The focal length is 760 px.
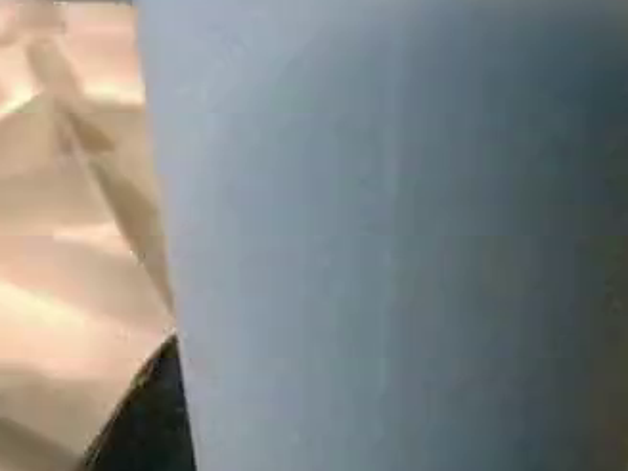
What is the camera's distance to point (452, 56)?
0.042 metres

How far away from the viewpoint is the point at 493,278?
0.157ft

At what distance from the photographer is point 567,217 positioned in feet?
0.152

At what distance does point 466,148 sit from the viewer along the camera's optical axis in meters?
0.044

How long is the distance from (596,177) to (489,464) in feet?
0.073

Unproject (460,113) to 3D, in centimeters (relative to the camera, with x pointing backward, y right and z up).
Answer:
(-4.4, 0.8, 0.7)

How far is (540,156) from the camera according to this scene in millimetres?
44

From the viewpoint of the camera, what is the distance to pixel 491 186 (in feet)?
0.148

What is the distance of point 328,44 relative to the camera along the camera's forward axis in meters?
0.044

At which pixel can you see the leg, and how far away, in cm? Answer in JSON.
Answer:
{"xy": [445, 219], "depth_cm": 4.6}

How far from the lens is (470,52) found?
0.139 ft

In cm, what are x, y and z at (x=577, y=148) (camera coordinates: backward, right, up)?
(-4.4, 1.5, 0.5)
